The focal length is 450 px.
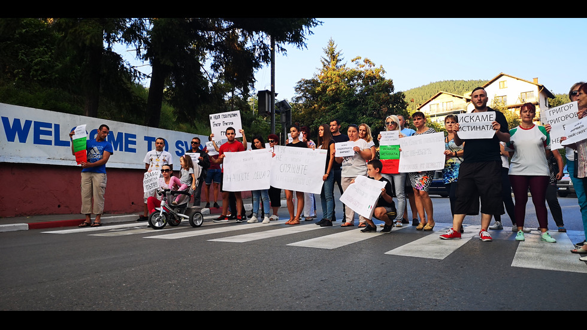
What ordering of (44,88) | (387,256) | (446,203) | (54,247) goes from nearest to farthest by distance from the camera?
1. (387,256)
2. (54,247)
3. (446,203)
4. (44,88)

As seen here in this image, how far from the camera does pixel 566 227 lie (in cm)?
877

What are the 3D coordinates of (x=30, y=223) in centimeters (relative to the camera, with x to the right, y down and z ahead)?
(-531, 118, 900)

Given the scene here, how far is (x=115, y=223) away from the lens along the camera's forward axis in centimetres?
1022

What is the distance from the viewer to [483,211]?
6.46 metres

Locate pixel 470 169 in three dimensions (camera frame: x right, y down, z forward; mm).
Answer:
(2570, 70, 6484)

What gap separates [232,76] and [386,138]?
13.7 m

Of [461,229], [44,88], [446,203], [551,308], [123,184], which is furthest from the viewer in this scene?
[44,88]

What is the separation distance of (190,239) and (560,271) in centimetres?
474

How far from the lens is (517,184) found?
6594 millimetres

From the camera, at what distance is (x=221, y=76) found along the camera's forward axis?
835 inches

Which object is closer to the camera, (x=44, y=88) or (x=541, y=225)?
(x=541, y=225)

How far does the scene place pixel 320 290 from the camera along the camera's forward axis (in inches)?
143

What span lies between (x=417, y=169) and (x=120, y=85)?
13.4 metres

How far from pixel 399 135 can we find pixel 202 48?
13.6 m

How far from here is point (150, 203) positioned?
878 cm

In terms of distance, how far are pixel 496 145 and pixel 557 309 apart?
3727 millimetres

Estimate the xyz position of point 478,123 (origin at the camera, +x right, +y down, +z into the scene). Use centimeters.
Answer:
(263, -59, 633)

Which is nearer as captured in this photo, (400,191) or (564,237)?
(564,237)

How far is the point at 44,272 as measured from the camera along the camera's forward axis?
4395mm

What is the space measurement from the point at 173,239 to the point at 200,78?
13089mm

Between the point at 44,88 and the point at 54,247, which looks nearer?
the point at 54,247

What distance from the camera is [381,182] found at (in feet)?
24.1
